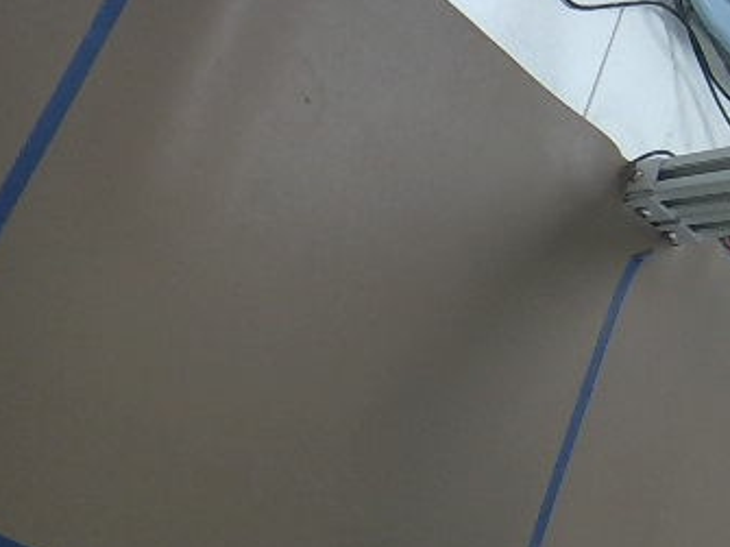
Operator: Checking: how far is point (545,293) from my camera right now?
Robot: approximately 675 mm
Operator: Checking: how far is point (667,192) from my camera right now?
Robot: approximately 695 mm
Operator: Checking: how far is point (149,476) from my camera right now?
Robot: approximately 494 mm
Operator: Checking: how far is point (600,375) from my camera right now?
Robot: approximately 701 mm
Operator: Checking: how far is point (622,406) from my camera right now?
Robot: approximately 713 mm
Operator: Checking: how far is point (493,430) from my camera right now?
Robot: approximately 639 mm
